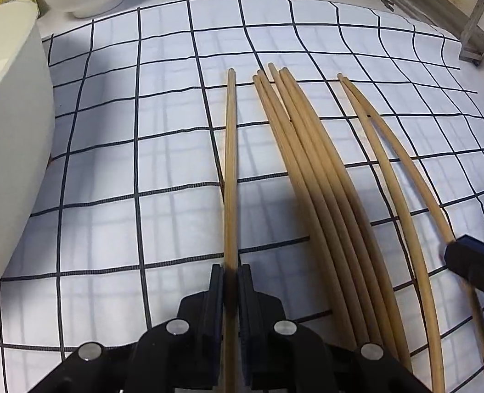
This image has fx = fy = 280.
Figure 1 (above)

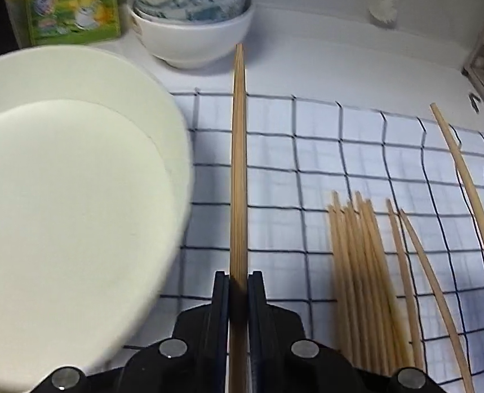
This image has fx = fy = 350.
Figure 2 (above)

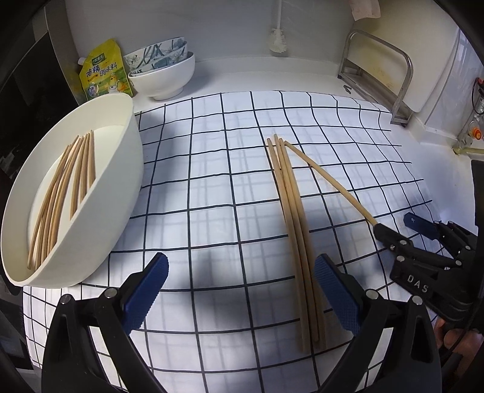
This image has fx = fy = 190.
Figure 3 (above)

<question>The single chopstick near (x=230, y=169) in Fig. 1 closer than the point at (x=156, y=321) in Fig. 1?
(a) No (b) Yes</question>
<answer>a</answer>
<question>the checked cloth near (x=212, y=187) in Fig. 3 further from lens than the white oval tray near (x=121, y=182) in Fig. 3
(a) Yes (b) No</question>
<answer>a</answer>
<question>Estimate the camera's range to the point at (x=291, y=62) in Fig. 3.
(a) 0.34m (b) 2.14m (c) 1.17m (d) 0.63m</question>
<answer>a</answer>
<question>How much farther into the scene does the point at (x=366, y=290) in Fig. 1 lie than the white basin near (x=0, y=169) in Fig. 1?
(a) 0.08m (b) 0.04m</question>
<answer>b</answer>
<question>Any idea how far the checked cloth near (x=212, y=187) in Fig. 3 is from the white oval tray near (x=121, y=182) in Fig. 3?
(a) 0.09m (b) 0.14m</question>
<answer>a</answer>
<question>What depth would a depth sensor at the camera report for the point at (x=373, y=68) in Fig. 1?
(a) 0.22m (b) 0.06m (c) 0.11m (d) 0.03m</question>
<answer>a</answer>
